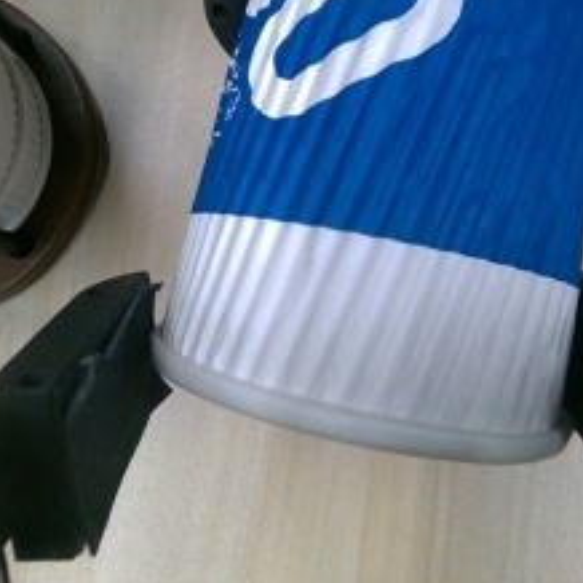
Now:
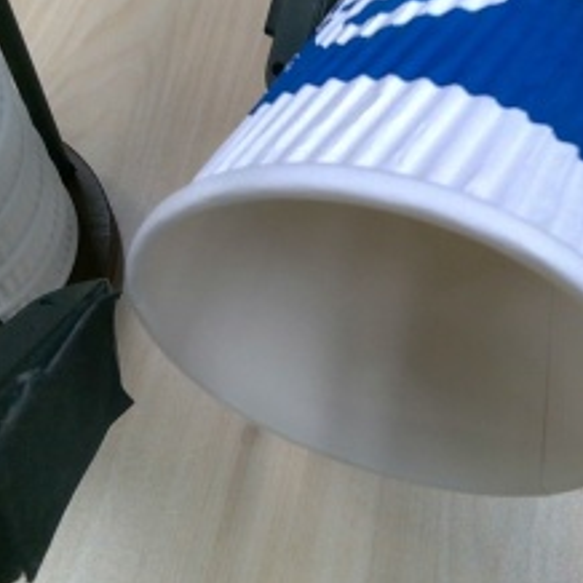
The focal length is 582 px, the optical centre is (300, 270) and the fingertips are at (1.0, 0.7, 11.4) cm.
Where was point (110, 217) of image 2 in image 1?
[81, 88]
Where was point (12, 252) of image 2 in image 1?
[7, 178]
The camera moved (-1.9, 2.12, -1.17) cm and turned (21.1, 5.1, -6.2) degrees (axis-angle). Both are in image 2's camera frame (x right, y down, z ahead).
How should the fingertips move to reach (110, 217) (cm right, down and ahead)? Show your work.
In image 1: (81, 88)
Lens distortion: small
Corrected for the turn = (81, 88) rotated by (-21.1, -5.1, 6.2) degrees = (42, 280)
Parallax in x = 42 − 110 = -68 px
Pixels from centre = 42 − 300 = -258 px
Depth = (focal length × move right − pixels from centre × move ahead) / parallax = (582 × (-1.9) − (-258) × (-1.17)) / (-68) = (-1105.8 − 301.86) / (-68) = -1407.66 / (-68) = 20.7 cm
Right of the camera = (x − centre x) × depth / focal length = (110 − 300) × 20.7 / 582 = -6.8 cm
Down from the camera = (y − centre y) × depth / focal length = (217 − 270) × 20.7 / 582 = -1.9 cm
From the fingertips = (right, down, depth) − fingertips = (-6.8, -1.9, 20.7) − (1.0, 0.7, 11.4) = (-7.8, -2.6, 9.3) cm
Would closing now pinch that exact spot? no
